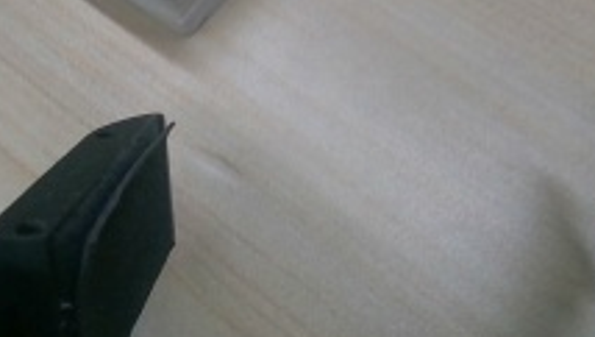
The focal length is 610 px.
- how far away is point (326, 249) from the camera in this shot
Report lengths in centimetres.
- approximately 11 cm
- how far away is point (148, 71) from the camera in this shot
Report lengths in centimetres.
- approximately 13 cm
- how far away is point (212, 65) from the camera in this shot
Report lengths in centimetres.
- approximately 13 cm
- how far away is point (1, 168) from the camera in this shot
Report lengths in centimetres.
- approximately 12 cm
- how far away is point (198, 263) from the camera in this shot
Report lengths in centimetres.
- approximately 12 cm
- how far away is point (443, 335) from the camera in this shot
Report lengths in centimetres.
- approximately 11 cm
